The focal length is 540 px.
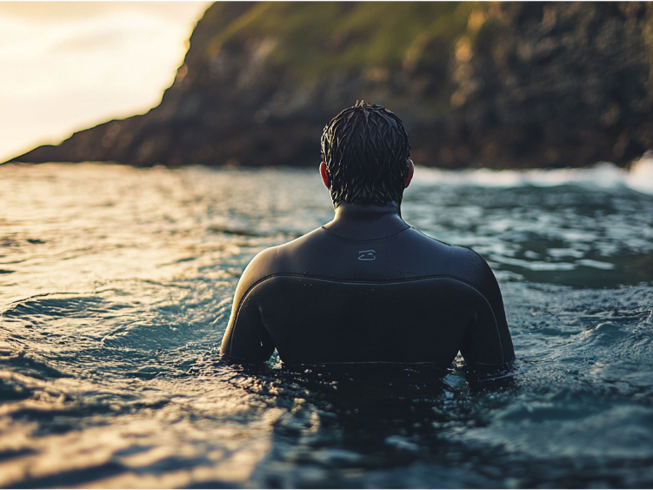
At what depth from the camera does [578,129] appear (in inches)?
1352

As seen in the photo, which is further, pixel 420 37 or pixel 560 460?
pixel 420 37

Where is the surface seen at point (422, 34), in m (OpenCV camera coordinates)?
(11.16, -24.50, 62.74)

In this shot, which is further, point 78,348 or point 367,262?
point 78,348

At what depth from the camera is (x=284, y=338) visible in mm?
2869

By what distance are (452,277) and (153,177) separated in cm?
3957

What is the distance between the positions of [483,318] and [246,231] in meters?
9.50

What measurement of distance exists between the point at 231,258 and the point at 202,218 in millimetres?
6141

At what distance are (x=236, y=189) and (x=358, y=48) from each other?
155ft

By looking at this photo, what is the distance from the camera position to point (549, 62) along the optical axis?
36.2m

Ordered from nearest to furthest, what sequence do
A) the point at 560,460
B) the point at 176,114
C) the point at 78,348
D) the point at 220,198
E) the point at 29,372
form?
1. the point at 560,460
2. the point at 29,372
3. the point at 78,348
4. the point at 220,198
5. the point at 176,114

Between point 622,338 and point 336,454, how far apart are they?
273 cm

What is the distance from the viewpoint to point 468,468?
211 centimetres

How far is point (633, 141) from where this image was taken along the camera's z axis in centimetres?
2962

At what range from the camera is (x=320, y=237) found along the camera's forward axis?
2719 millimetres

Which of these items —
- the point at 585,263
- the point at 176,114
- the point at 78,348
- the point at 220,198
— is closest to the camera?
the point at 78,348

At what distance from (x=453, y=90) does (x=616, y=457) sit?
51.8 meters

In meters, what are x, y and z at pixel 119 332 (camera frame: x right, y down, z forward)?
(-1.72, 0.73, 4.69)

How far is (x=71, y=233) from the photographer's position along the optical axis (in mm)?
10768

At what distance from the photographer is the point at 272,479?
2035 millimetres

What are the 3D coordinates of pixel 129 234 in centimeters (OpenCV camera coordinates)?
(-383, -20, 1094)

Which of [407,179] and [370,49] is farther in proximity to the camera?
[370,49]

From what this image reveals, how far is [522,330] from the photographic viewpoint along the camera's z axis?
4.68m
